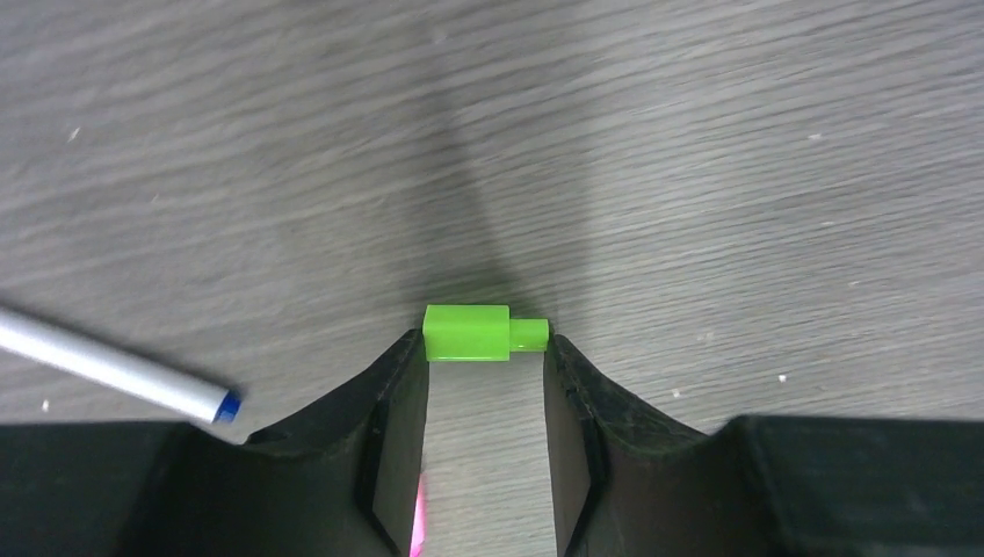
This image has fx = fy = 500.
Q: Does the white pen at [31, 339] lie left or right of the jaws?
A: left
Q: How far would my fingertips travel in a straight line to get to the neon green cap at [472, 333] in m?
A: 0.011
